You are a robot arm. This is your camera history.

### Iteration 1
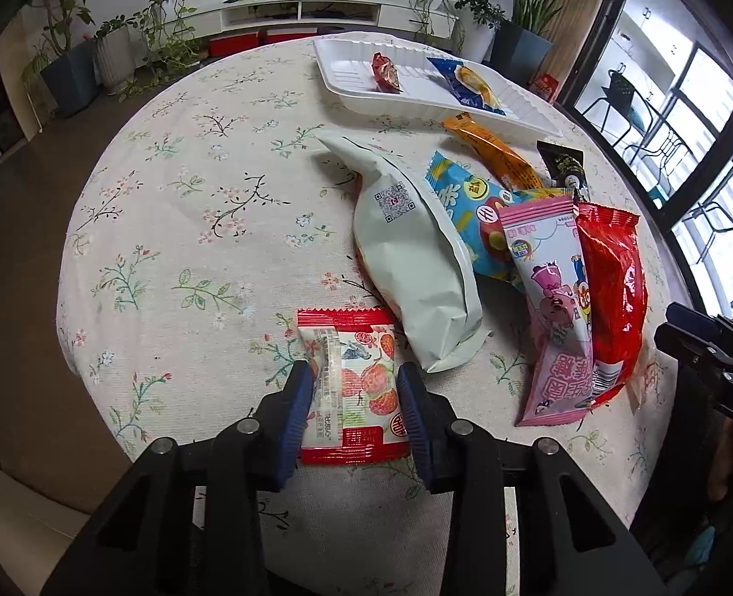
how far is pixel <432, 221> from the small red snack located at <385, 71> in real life 25.5 centimetres
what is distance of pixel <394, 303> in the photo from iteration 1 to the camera 14.5 centimetres

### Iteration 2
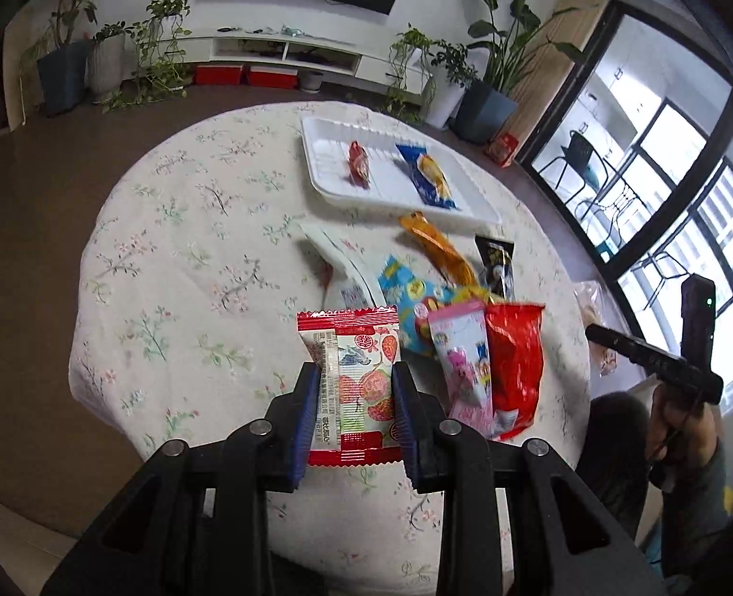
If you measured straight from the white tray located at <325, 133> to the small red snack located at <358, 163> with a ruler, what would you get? 11.1 centimetres

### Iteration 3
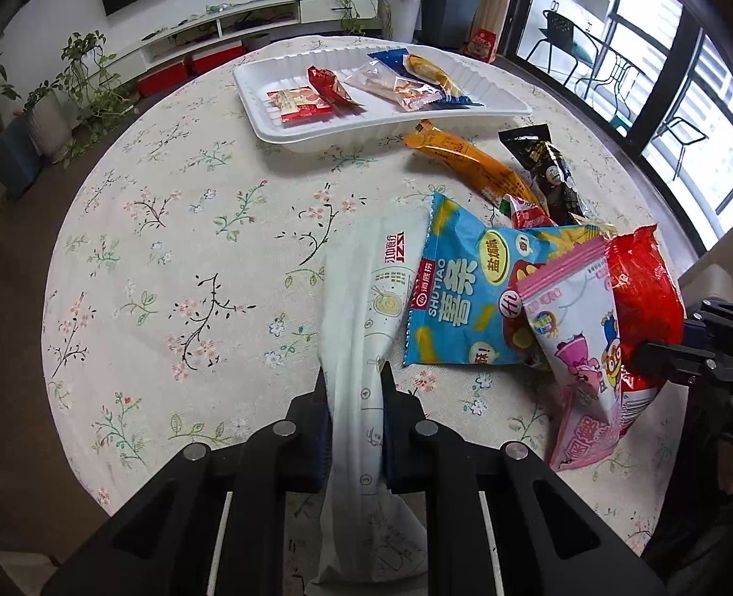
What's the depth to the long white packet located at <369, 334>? 10.6 centimetres
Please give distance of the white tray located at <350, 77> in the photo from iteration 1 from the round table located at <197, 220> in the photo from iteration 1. 27.7 centimetres
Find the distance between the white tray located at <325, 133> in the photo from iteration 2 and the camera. 43.9 centimetres
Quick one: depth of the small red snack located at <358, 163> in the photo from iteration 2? 39.3 centimetres
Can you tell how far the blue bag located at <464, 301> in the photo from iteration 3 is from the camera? 12.1 centimetres
